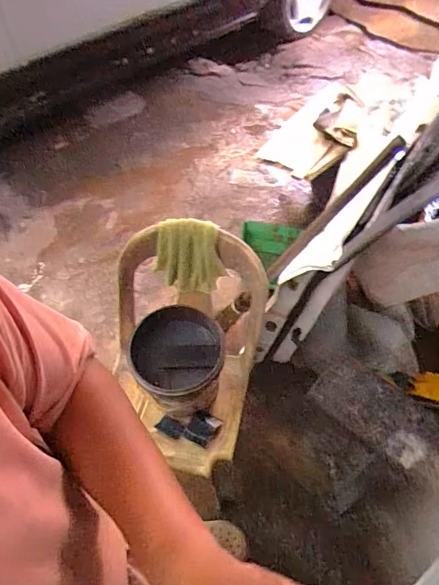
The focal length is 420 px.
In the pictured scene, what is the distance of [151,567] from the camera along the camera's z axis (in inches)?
12.77

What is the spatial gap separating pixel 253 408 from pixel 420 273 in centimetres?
75.2

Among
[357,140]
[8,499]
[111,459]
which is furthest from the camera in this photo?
[357,140]

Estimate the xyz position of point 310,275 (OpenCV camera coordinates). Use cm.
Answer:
(21.8, -4.2, 102.2)

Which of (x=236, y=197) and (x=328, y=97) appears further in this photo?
(x=236, y=197)

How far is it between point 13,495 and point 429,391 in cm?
149.5

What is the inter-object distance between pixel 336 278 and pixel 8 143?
219.6 cm

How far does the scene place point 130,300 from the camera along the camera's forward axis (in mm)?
1096

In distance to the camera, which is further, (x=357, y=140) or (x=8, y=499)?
(x=357, y=140)

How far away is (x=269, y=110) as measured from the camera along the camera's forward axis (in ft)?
8.411

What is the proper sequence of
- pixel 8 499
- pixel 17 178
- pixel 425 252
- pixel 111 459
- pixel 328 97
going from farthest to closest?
1. pixel 17 178
2. pixel 328 97
3. pixel 425 252
4. pixel 111 459
5. pixel 8 499

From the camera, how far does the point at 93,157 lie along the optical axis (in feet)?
8.625

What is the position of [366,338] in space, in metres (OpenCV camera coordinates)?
(0.517, 0.161, 1.495)

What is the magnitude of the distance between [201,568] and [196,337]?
0.765m

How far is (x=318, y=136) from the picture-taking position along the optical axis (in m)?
1.844

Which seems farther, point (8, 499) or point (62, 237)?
point (62, 237)

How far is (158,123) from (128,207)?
79.0 centimetres

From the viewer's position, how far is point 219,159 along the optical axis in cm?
234.1

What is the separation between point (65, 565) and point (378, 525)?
1.252 m

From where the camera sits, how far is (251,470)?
145.8cm

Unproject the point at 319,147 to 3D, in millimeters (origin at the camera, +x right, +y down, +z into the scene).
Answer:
(434, -631, 1847)

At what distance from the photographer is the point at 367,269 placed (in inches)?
60.17

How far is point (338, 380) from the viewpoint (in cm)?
117.8
